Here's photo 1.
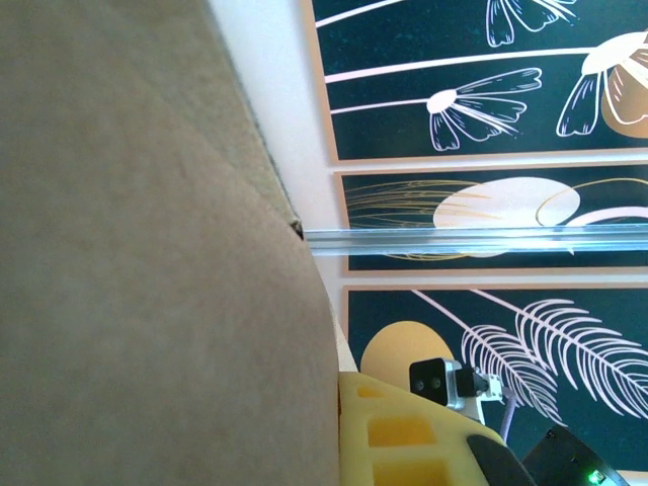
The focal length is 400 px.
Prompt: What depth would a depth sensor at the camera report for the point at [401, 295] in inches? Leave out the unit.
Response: 31.9

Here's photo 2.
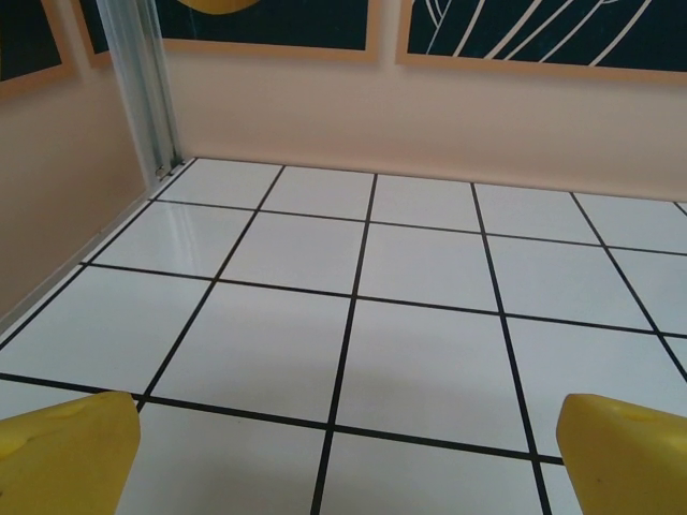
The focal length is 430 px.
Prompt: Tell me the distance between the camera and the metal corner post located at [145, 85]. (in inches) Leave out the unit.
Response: 17.7

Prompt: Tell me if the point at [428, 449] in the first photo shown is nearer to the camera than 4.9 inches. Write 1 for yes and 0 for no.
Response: 1

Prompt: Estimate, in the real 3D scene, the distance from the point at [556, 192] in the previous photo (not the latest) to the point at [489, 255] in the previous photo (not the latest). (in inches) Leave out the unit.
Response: 7.4

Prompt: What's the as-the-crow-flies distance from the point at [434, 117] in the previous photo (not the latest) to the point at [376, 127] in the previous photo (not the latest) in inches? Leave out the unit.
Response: 2.9

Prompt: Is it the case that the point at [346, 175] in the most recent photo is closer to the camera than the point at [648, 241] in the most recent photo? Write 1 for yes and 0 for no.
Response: 0

